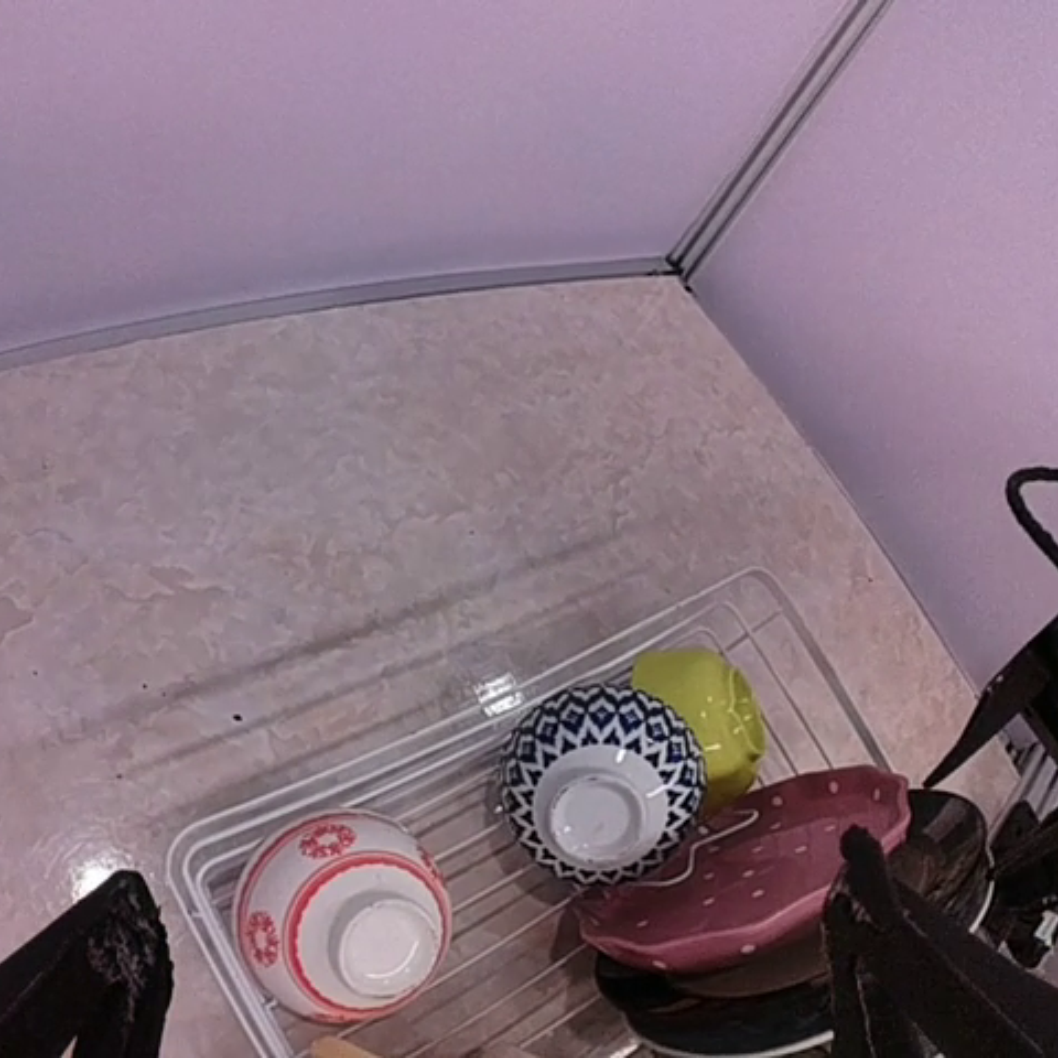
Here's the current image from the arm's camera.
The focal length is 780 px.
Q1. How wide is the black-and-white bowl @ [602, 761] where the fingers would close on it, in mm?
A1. 106

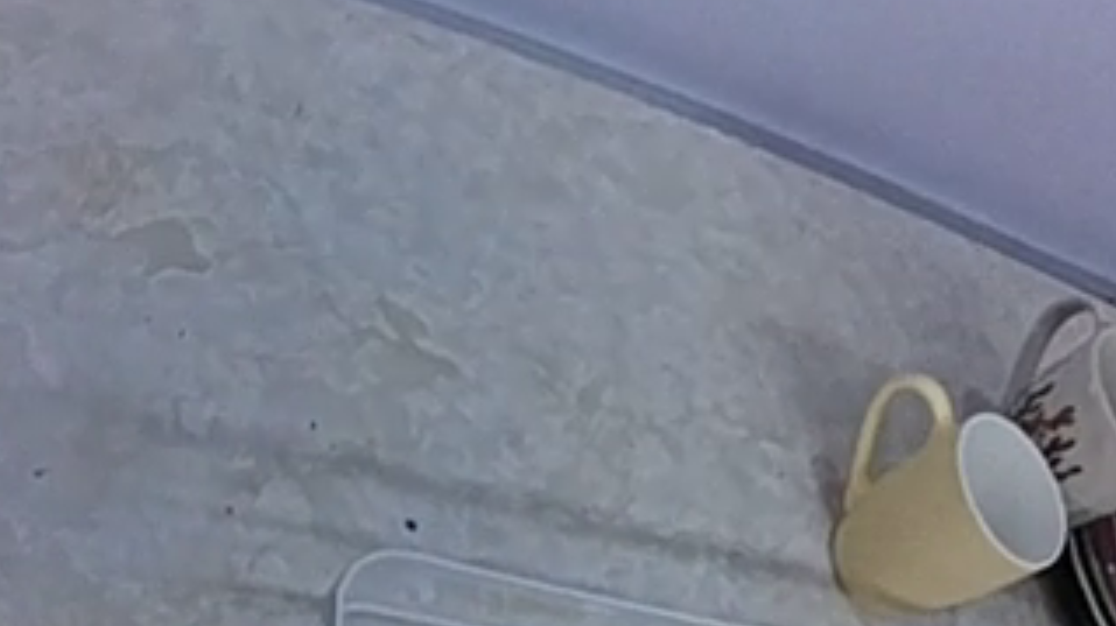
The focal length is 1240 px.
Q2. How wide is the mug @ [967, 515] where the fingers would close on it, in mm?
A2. 115

